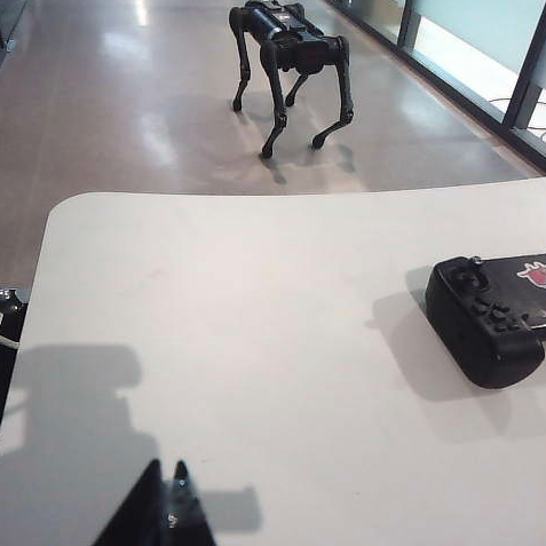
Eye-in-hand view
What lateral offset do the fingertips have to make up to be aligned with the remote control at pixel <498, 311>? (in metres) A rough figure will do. Roughly 0.20 metres right for the remote control at pixel <498, 311>.
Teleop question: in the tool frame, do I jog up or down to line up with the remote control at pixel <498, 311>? In the gripper's own frame, the vertical direction toward the remote control at pixel <498, 311> is down.
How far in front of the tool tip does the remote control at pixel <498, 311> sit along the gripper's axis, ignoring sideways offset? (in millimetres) 244 millimetres more.
